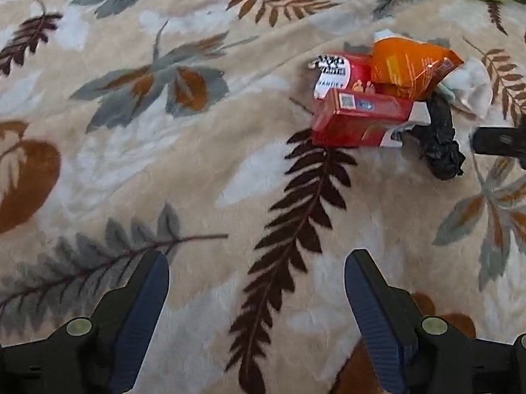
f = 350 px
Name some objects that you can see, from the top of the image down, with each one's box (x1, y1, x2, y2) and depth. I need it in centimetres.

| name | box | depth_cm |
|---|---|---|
| orange plastic packet | [371, 31, 463, 101] | 26.7 |
| red and white packet | [308, 53, 375, 100] | 30.2 |
| red cardboard box | [312, 88, 431, 148] | 25.9 |

